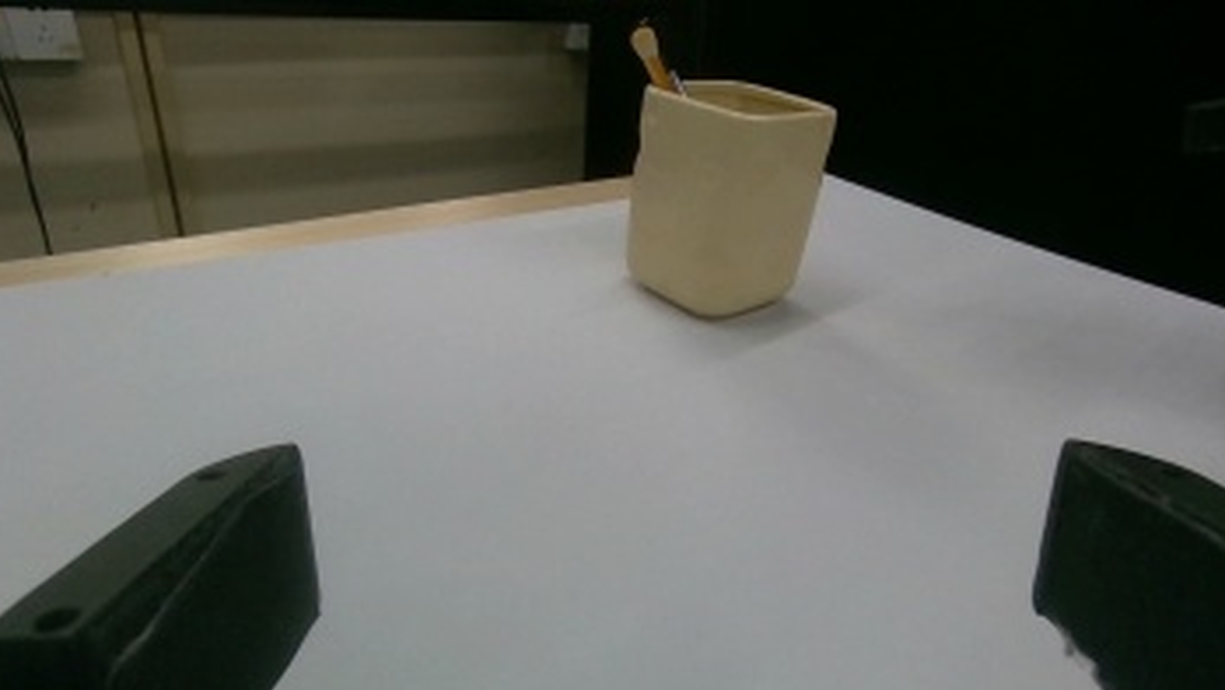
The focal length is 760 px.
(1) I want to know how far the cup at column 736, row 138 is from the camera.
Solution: 37 cm
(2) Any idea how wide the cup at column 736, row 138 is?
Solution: 10 cm
